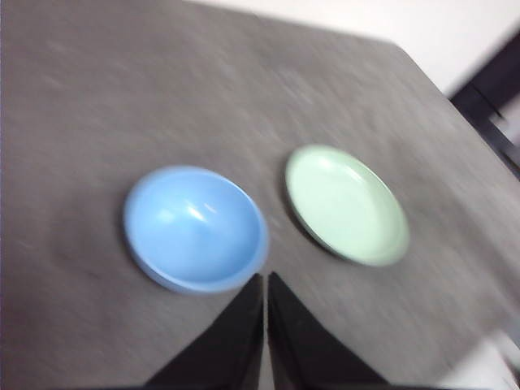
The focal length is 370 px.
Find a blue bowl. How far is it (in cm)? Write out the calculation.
Pixel: (197, 236)
Endpoints: (125, 229), (266, 229)
Size in the image = 266 - 125 = 141 px
Real size ≈ 14.4 cm
Depth = focal length * real size / size in the image = 370 * 14.4 / 141 = 37.8 cm
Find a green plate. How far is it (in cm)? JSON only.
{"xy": [347, 209], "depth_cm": 55.1}
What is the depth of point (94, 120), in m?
0.439
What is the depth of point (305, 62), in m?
0.782
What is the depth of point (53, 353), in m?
0.288
